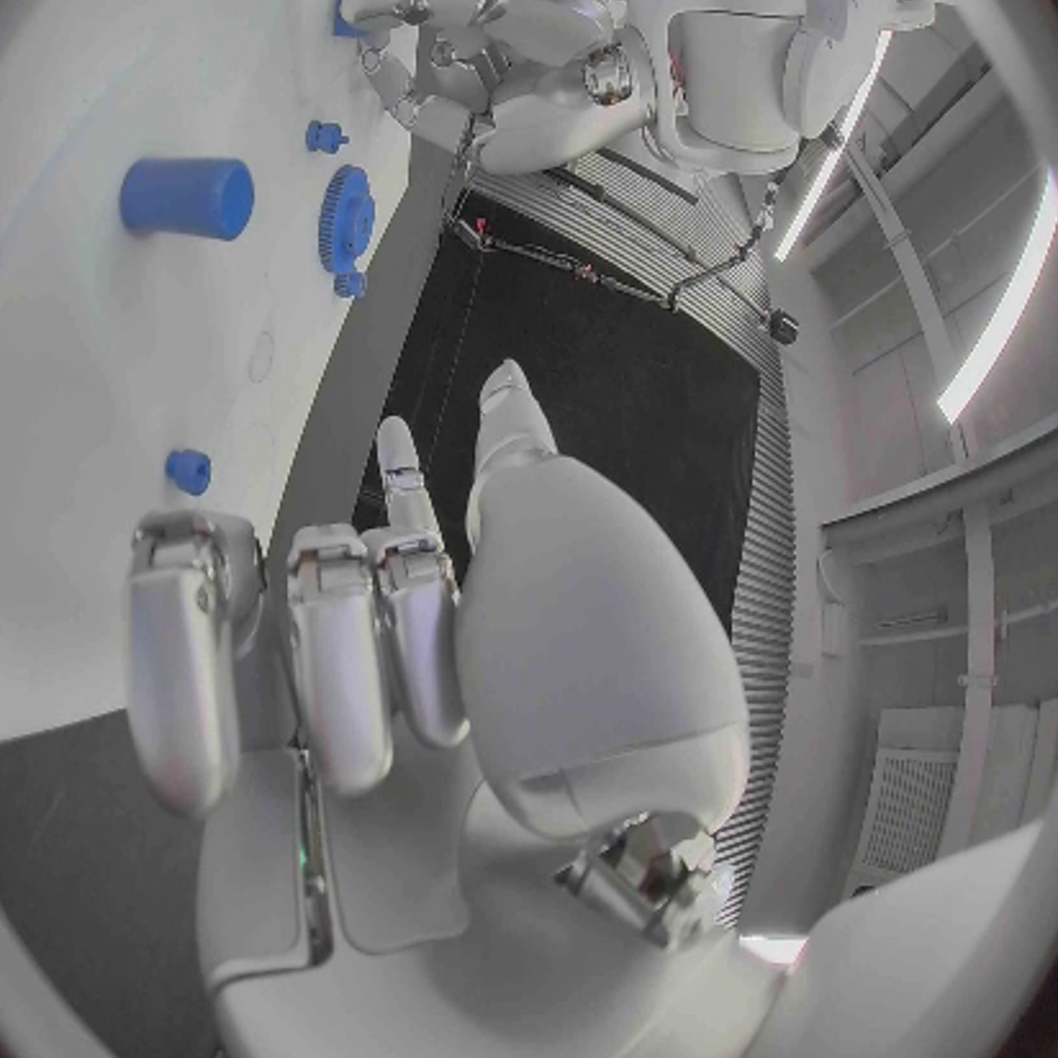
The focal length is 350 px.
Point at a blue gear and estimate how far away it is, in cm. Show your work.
Location: (347, 214)
Opposite edges: (336, 273), (357, 167)
Span in the image = √((357 - 336)² + (273 - 167)²) = 108 px
Actual span ≈ 5.9 cm
Depth = focal length · actual span / span in the image = 350 · 5.9 / 108 = 19.1 cm
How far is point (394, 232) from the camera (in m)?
0.337
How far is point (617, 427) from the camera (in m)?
1.029
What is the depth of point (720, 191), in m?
1.873
